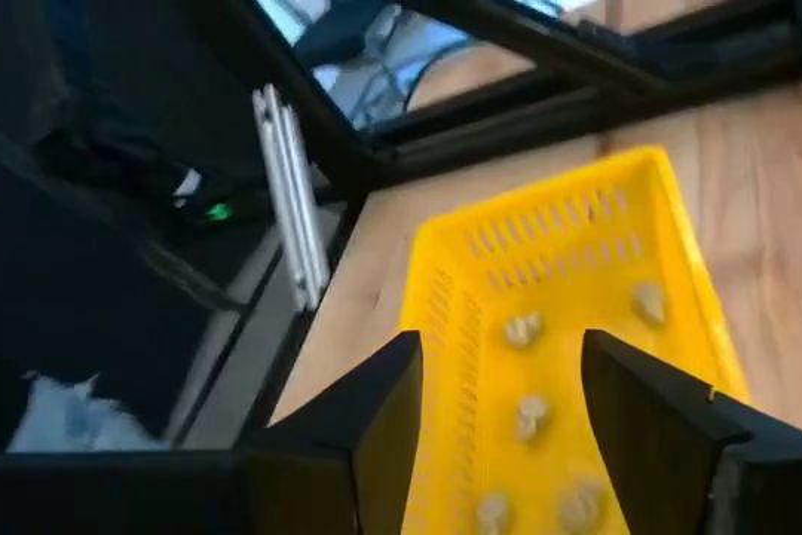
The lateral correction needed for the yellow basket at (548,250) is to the right.
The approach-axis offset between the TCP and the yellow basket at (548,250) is 0.121 meters.
